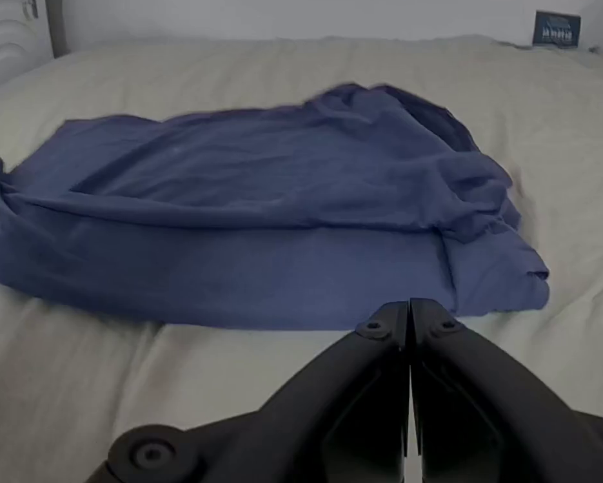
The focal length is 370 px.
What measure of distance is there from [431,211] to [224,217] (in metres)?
0.17

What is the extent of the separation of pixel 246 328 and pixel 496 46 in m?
0.98

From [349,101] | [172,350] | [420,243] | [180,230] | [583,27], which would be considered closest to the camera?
[172,350]

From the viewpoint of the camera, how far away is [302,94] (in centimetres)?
56.1

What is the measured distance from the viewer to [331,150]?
404mm

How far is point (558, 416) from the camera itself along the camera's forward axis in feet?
0.17

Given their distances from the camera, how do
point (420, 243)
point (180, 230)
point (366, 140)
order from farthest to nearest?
point (366, 140) → point (180, 230) → point (420, 243)

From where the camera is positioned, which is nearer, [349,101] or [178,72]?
[349,101]

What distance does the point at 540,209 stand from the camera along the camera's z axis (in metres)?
0.30

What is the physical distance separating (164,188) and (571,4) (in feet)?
4.13

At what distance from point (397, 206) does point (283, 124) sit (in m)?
0.23

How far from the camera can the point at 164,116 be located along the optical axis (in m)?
0.53

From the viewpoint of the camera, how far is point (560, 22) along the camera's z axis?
811 mm

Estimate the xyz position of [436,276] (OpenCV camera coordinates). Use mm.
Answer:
(92, 27, 246)

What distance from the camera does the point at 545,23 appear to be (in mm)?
828

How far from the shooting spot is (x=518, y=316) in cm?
22.7

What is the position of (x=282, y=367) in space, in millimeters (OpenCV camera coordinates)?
(-16, 80, 233)

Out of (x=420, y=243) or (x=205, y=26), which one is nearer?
(x=420, y=243)

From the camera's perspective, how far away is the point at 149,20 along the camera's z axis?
111.8 centimetres

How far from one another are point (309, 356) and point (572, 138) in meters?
0.43

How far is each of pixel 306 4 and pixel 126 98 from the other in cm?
68.2

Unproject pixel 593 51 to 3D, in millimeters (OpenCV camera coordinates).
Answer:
(885, -558, 762)

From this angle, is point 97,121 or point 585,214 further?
point 97,121
